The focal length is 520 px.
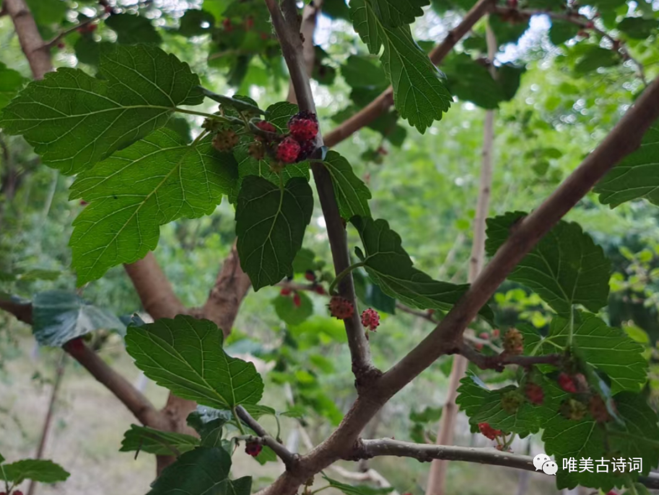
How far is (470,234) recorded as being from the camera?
1.59m

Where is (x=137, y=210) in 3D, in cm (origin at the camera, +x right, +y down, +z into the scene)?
(-12, -2, 34)

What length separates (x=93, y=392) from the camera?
2.62 m

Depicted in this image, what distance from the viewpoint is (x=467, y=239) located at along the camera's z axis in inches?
77.3

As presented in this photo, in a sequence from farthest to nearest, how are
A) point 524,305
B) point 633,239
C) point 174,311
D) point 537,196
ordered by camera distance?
point 633,239 → point 537,196 → point 524,305 → point 174,311

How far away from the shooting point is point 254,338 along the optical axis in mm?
1337

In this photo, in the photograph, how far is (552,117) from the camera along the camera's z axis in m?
1.83

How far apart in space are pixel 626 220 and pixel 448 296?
1980 mm

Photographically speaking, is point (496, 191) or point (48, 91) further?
point (496, 191)

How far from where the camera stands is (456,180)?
2223 mm

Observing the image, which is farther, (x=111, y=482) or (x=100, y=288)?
(x=111, y=482)

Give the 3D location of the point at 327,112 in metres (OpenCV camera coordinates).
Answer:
(-0.01, -0.54, 2.09)

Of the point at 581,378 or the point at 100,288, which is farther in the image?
the point at 100,288

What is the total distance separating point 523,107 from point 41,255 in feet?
5.39

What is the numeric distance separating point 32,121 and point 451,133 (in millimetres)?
2128

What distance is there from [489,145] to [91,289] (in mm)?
1244

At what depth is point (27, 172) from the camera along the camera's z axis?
61.8 inches

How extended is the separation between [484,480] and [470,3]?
2.18m

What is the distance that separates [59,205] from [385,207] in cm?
138

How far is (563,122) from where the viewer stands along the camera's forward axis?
181cm

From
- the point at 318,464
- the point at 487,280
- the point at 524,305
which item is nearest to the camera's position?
the point at 487,280

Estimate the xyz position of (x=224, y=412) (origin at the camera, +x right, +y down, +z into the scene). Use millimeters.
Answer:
(-81, 128, 405)

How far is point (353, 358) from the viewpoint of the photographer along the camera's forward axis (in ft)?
1.04
